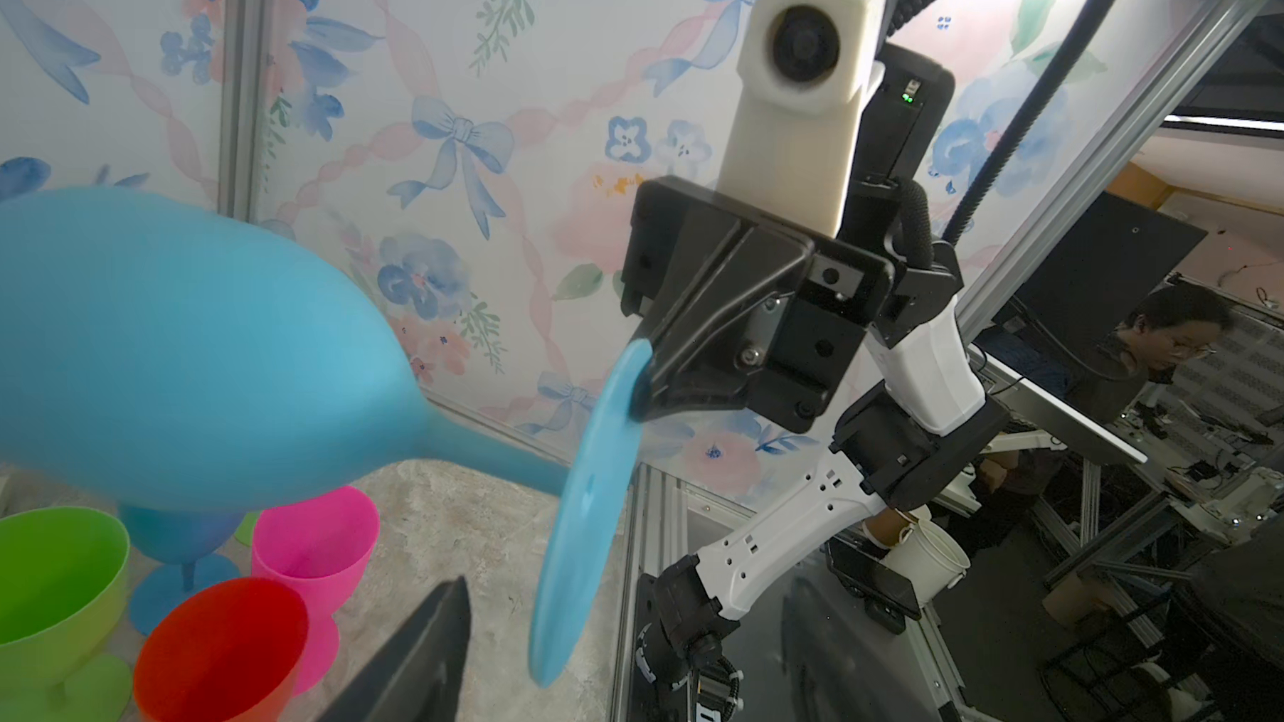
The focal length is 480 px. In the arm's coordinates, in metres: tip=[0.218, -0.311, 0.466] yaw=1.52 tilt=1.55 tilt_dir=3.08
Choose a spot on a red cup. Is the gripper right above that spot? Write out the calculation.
Red cup: pixel (218, 638)
Where the gripper would land: (581, 671)
Error right in the picture ≈ -0.161 m
Error up in the picture ≈ 0.140 m
Picture right, in the arm's axes = (cos(yaw), sin(yaw)) = (cos(1.52), sin(1.52)) = (0.051, 0.999)
Picture up, in the arm's axes = (-sin(yaw), cos(yaw)) = (-0.999, 0.051)
Move = error right × picture right + error up × picture up = -0.161 × (0.051, 0.999) + 0.140 × (-0.999, 0.051) = (-0.148, -0.154) m
Goal = tip + move = (0.218, -0.311) + (-0.148, -0.154) = (0.070, -0.465) m
Distance to move = √((-0.148)² + (-0.154)²) = 0.214 m
Lined up (within 0.02 m)? 0.214 ≥ 0.02, so no
